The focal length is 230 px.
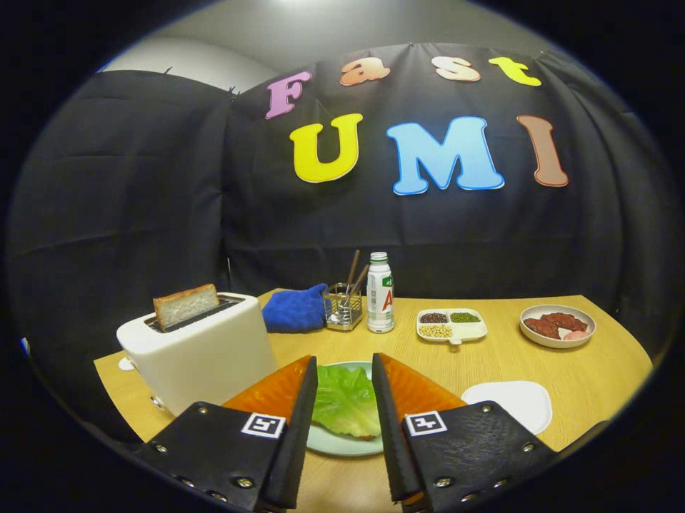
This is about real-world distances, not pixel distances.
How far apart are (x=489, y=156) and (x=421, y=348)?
651mm

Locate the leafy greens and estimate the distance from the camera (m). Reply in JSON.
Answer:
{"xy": [345, 400], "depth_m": 0.252}

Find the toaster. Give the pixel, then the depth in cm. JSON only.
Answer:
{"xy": [198, 356], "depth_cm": 21.1}

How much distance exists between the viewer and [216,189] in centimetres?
102.2

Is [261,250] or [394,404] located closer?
[394,404]

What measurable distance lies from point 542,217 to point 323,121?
87.9 centimetres

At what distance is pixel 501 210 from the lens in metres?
0.574

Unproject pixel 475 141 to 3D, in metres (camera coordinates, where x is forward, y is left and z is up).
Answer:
(0.558, -0.408, 0.417)

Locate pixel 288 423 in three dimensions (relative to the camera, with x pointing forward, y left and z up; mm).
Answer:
(66, 21, -73)

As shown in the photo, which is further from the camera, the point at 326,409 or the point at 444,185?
the point at 444,185

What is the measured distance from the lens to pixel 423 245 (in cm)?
69.3

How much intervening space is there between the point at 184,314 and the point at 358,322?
422mm

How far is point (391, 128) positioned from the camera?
67.7 cm

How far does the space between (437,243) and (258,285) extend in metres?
0.779

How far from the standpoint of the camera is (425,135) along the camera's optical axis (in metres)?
0.629

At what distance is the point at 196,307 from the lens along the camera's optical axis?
0.295 metres

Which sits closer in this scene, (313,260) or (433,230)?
(433,230)

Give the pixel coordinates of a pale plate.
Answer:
(341, 442)

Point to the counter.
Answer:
(584, 371)

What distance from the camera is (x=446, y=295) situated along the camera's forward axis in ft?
2.247

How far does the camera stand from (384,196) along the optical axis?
727 mm
